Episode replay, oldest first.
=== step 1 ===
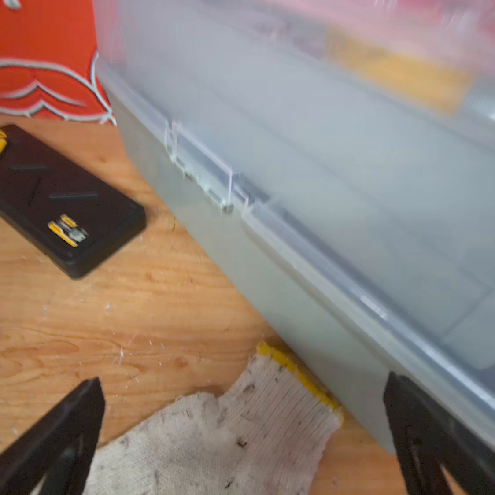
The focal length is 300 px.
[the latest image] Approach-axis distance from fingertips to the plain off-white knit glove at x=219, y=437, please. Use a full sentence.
Moving straight along its axis, the tool tip reaches the level of the plain off-white knit glove at x=219, y=437 after 52 millimeters.
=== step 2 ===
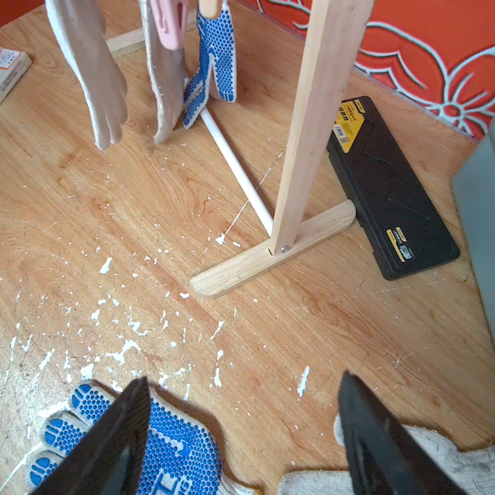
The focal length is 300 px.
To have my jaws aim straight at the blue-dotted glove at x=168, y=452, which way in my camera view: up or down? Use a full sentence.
Aiming the end effector at the blue-dotted glove at x=168, y=452 requires, in the camera image, a move down.
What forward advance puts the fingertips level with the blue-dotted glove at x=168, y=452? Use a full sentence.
The along-axis distance from the fingertips to the blue-dotted glove at x=168, y=452 works out to 95 millimeters.
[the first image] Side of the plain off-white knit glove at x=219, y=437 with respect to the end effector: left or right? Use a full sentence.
The plain off-white knit glove at x=219, y=437 lies to the gripper's left.
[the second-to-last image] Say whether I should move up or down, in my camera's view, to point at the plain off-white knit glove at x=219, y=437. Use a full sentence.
In the wrist camera frame, the gripper points at the plain off-white knit glove at x=219, y=437 by going down.
